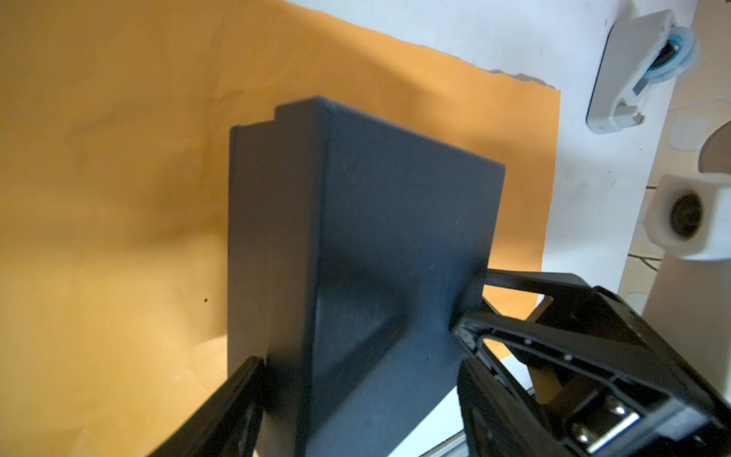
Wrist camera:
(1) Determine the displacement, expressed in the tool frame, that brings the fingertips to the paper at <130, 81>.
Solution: Left 10.7 centimetres, up 9.2 centimetres, forward 7.3 centimetres.
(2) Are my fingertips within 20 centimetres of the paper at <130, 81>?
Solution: Yes.
